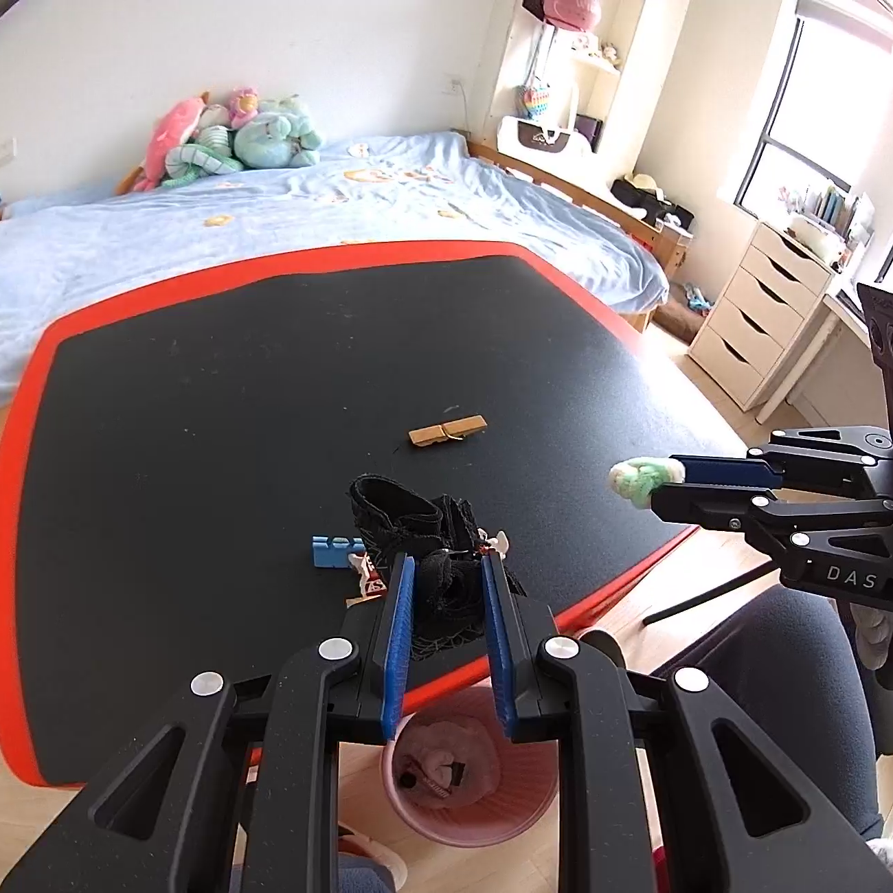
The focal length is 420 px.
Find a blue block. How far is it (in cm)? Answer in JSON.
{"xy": [330, 550], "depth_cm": 23.1}
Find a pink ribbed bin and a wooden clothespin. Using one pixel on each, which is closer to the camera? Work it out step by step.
Pink ribbed bin: pixel (524, 795), depth ~ 41.3 cm
Wooden clothespin: pixel (467, 426), depth ~ 31.8 cm
Comparison: 31.8 < 41.3
Closer: wooden clothespin
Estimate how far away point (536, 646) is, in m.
0.08
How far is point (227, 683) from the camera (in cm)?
6.4
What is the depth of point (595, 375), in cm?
41.5
